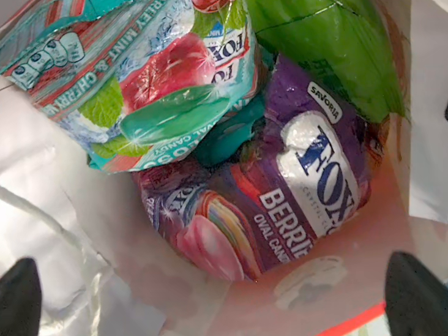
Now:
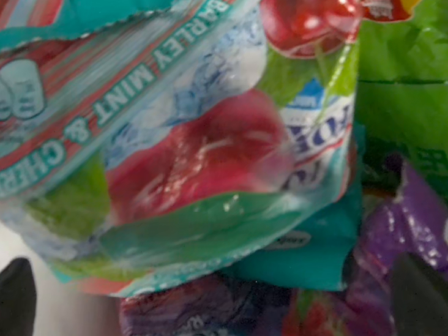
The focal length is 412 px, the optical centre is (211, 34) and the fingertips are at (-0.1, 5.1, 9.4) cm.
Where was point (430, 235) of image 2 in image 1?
[296, 88]
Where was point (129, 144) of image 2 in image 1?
[129, 68]
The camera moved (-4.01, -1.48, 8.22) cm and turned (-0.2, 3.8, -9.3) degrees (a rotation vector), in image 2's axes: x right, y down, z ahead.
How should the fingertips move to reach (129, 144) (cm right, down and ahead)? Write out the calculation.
In image 1: (129, 68)
Lens distortion: small
With the camera's turn undone = (129, 68) rotated by (0.2, -3.8, 9.3) degrees = (96, 51)
Shift in y = 51 - 144 = -93 px
Pixels from centre = 51 - 34 = 17 px
Depth = (focal length * move down - pixels from centre * move ahead) / shift = (412 * (-1.48) - 17 * 8.22) / (-93) = (-609.76 - 139.74) / (-93) = -749.5 / (-93) = 8.1 cm
Right of the camera ~ -1.6 cm
Down from the camera ~ 2.0 cm
Offset = (right, down, depth) - fingertips = (-1.6, 2.0, 8.1) - (-0.1, 5.1, 9.4) = (-1.5, -3.1, -1.3) cm
Is that point where the fingertips would close? no
